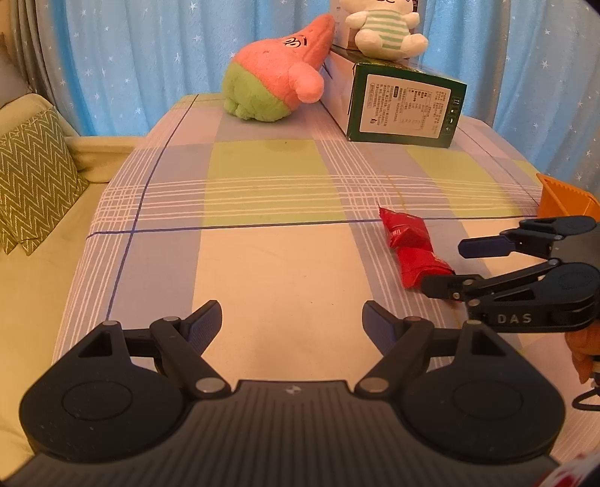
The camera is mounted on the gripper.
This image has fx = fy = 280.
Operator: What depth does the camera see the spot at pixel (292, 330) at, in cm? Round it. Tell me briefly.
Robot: The depth is 20 cm.
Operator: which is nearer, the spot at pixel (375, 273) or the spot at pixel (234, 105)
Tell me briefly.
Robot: Pretty sure it's the spot at pixel (375, 273).
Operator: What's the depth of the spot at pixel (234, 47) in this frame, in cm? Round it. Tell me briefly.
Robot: The camera is 62 cm from the spot at pixel (234, 47).
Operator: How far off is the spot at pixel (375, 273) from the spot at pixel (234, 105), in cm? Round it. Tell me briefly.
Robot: Roughly 36 cm in a straight line.
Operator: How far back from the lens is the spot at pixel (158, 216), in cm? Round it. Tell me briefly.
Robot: It's 27 cm away.
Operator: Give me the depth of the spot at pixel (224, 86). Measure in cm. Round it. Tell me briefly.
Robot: Its depth is about 42 cm.
